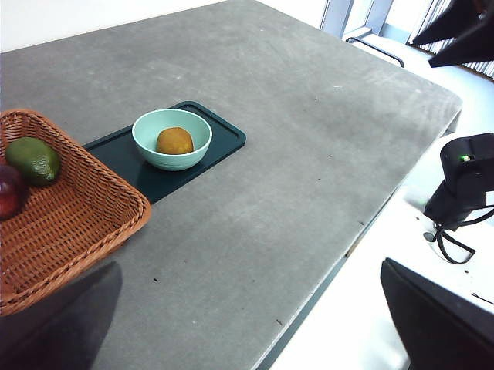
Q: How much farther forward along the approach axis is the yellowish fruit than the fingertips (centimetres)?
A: That'd be 42.8 cm.
